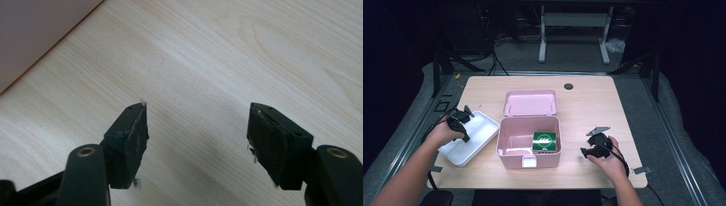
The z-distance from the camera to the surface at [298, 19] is 16.9 centimetres.
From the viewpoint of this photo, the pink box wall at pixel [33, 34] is 12.2 centimetres away.
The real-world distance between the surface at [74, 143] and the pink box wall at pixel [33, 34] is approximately 7.7 centimetres.
